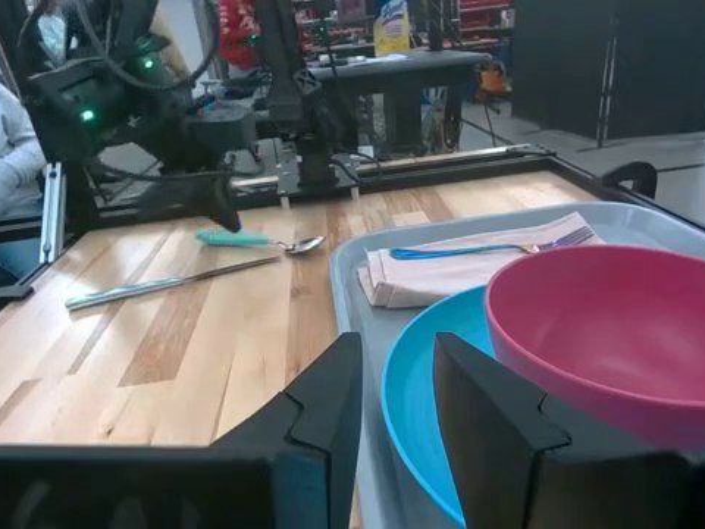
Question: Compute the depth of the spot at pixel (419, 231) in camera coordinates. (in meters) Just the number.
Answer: 0.534

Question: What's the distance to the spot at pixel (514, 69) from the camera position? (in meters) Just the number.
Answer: 4.506

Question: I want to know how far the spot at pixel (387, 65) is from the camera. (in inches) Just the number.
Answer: 46.8

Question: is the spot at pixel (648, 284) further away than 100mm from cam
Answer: Yes

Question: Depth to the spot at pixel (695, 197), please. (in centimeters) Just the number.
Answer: 282.7

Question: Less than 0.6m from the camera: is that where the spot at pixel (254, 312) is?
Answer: Yes

